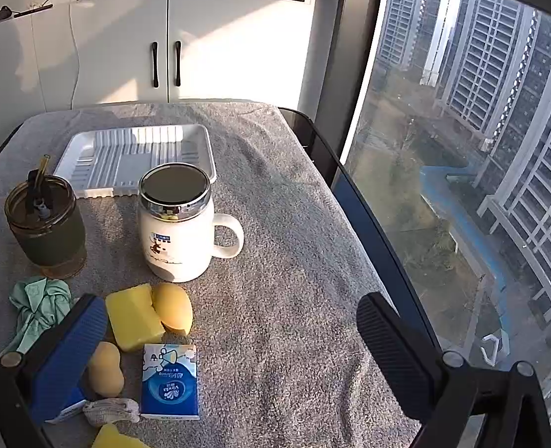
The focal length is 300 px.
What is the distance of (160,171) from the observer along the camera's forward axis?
0.305 m

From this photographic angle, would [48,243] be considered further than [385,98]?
No

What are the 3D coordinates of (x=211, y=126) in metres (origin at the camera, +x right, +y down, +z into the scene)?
(-0.137, -0.215, 0.633)

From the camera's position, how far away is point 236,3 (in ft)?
2.052

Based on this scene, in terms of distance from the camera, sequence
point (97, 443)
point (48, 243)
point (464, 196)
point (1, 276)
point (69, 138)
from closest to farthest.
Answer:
1. point (97, 443)
2. point (48, 243)
3. point (1, 276)
4. point (69, 138)
5. point (464, 196)

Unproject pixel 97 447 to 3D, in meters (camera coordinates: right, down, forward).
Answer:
(-0.144, 0.200, 0.176)

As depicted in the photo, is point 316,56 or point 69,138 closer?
point 69,138

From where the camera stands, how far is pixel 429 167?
829 millimetres

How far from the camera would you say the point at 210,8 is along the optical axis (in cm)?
61.7

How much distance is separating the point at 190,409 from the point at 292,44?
86.0cm

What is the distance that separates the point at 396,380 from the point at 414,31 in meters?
0.917

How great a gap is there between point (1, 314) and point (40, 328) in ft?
0.275

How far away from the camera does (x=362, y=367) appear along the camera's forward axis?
311mm

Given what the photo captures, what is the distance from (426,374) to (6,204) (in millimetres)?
382

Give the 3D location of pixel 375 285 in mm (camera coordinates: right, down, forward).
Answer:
(140, 85, 401)

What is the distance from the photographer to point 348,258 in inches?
16.86

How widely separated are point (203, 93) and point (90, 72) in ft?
1.089

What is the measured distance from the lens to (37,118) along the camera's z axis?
1.882 feet

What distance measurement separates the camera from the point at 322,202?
0.506m

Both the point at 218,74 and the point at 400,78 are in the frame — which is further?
the point at 400,78

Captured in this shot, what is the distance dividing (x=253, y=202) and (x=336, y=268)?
0.167 meters

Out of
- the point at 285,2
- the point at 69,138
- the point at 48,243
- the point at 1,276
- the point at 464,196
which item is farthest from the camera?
the point at 464,196

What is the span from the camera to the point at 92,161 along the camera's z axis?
1.582ft
